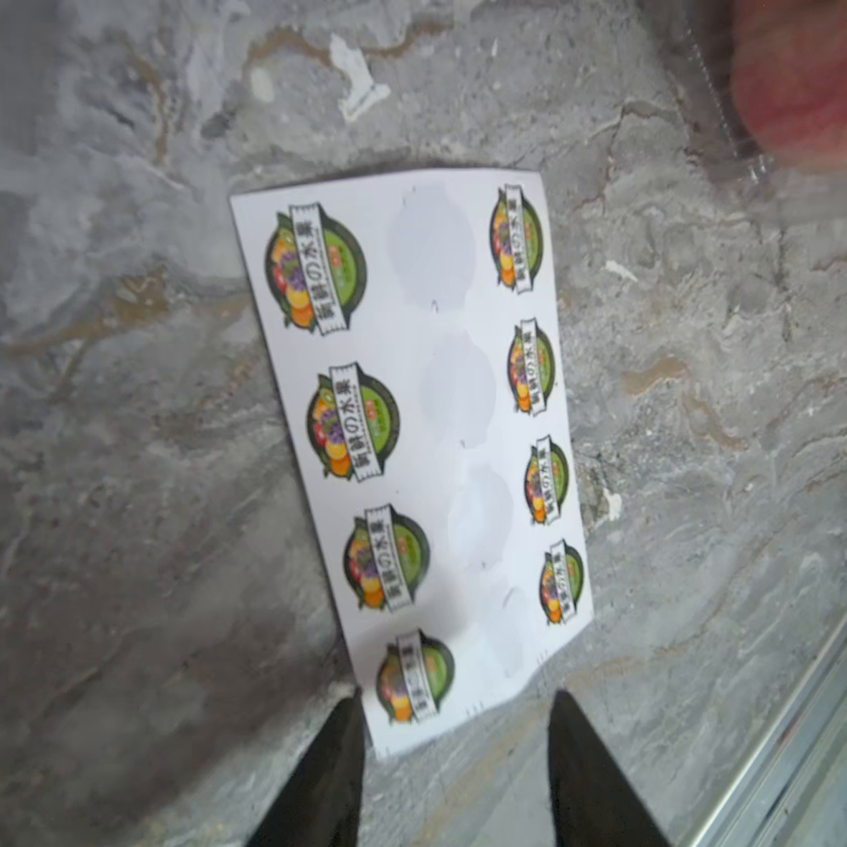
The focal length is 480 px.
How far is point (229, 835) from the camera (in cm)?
10.2
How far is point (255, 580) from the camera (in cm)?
9.9
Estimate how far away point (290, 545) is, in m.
0.10
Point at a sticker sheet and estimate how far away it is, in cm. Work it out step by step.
Pixel: (398, 267)
Opposite edges: (381, 175), (514, 695)
Size in the image = sqrt((514 - 381)^2 + (695 - 175)^2) = 537 px
True size: about 12.9 cm
Depth = focal length * true size / size in the image = 480 * 12.9 / 537 = 11.5 cm
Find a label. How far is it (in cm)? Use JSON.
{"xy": [306, 220], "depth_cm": 9.5}
